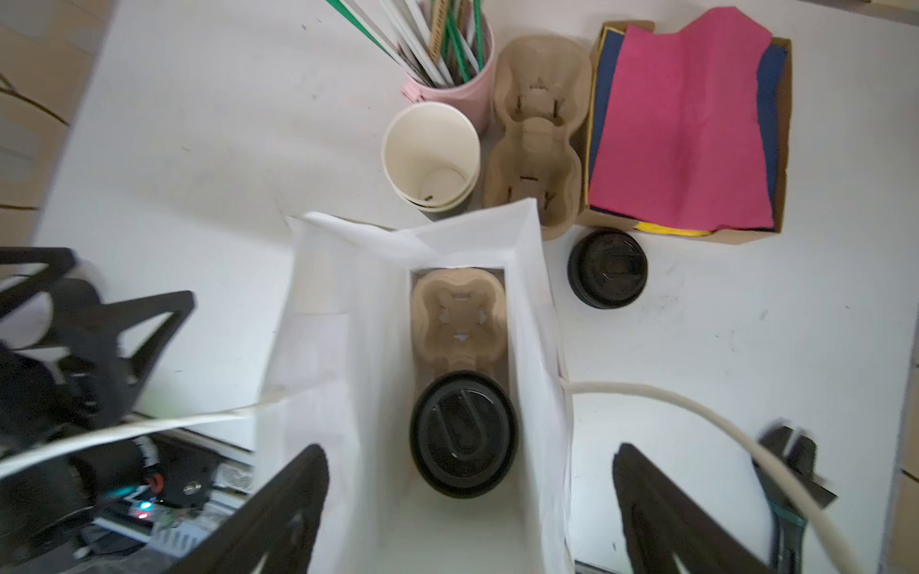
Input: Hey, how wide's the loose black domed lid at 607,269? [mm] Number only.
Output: 88
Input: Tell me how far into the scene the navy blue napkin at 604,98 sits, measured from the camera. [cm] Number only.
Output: 36.2
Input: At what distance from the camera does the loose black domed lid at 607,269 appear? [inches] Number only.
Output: 14.4
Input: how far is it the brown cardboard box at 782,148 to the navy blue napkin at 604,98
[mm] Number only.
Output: 194
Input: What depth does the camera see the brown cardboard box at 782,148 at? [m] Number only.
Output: 0.343
